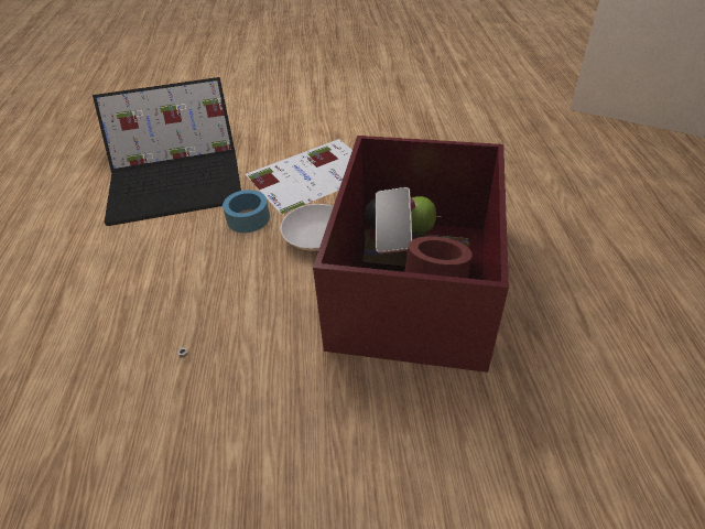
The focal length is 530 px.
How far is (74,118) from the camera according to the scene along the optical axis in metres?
1.669

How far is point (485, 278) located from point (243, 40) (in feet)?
5.047

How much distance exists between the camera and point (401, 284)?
818 mm

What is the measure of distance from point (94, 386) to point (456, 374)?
2.135 feet

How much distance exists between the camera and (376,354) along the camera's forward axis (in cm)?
95.7

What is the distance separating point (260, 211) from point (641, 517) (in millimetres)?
917

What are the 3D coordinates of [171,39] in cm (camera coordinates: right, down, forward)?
(-72.9, -90.6, 211.4)

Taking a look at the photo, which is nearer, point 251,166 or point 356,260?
point 356,260

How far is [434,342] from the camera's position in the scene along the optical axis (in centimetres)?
90.1

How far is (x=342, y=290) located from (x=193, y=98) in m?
0.861

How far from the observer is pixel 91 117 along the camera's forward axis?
1.670 metres

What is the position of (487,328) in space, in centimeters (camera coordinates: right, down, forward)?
(21.9, 10.5, 85.3)

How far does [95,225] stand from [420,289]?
0.873 metres

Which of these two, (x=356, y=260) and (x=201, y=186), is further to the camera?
(x=201, y=186)

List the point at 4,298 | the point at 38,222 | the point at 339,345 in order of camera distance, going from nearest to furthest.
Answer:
the point at 339,345 < the point at 4,298 < the point at 38,222

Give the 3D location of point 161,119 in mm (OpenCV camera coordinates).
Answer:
(-516, -391, 1418)

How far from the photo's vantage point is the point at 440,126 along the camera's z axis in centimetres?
154.6

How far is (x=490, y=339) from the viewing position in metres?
0.870

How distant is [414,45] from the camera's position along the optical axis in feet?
6.465

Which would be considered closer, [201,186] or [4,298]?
[4,298]

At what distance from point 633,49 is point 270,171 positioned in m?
1.019

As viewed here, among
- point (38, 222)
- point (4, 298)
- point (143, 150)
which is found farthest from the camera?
point (143, 150)

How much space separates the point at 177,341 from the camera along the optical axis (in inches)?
39.84
